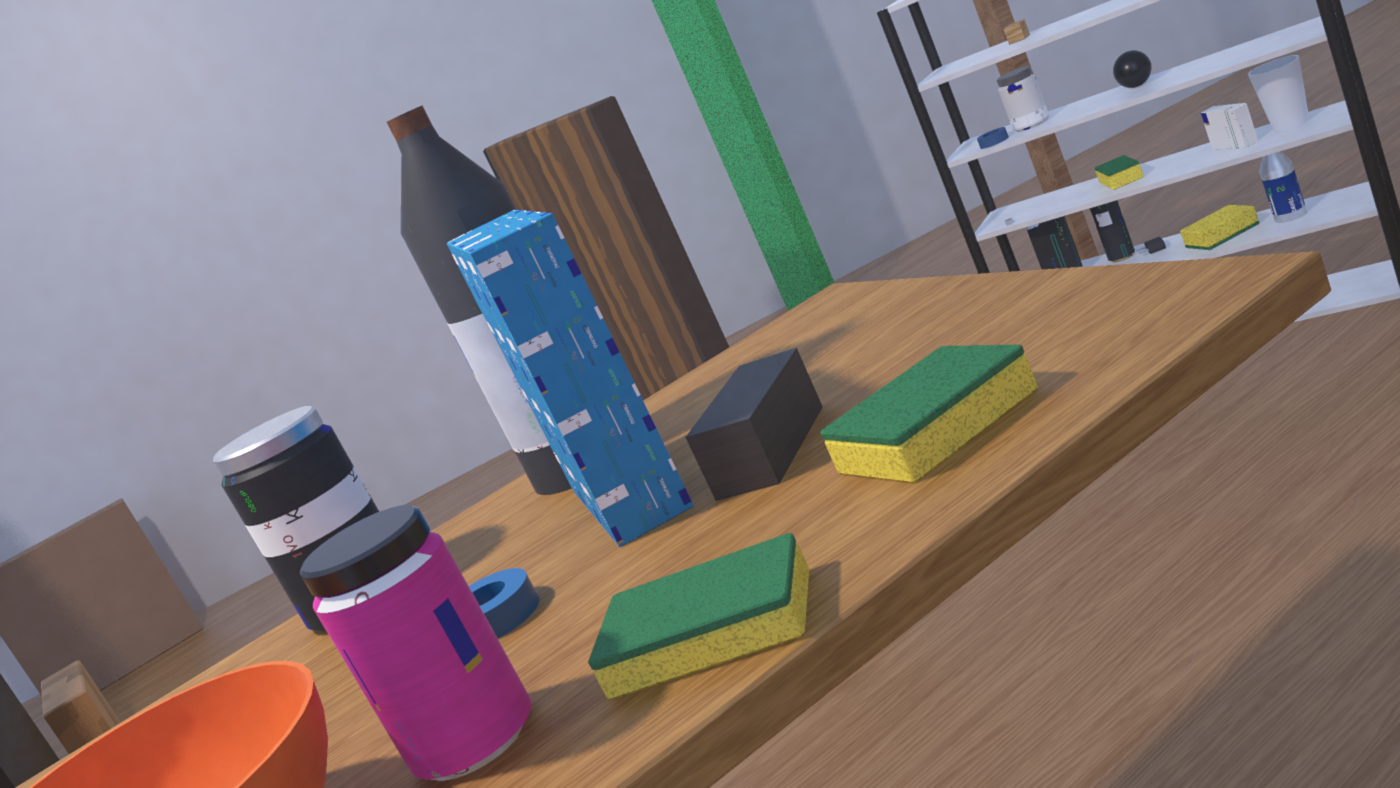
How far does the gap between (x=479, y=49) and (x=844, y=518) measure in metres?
3.132

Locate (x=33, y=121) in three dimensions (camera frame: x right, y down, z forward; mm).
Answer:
(-1767, -722, 3298)

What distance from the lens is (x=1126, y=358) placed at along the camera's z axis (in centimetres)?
74.6

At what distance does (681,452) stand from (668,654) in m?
0.342

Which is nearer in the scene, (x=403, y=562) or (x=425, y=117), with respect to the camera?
(x=403, y=562)

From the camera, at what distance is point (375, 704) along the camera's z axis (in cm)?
61.6

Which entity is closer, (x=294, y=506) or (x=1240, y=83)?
(x=294, y=506)

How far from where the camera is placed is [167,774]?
0.680 metres

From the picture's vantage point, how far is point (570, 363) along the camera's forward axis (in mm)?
790

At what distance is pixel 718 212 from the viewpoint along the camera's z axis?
12.585 feet

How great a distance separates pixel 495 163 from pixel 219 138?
1.347 meters

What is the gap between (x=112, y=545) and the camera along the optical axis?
330.7 centimetres

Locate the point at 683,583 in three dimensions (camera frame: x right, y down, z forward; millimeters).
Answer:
(-9, 101, 660)

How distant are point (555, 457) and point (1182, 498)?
1.200m

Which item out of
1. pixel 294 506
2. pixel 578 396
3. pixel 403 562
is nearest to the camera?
pixel 403 562

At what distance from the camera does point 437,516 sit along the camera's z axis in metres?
3.455

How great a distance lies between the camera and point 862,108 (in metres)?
3.904

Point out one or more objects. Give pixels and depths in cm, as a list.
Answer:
- box (571,372): 79.1 cm
- jar (417,643): 59.9 cm
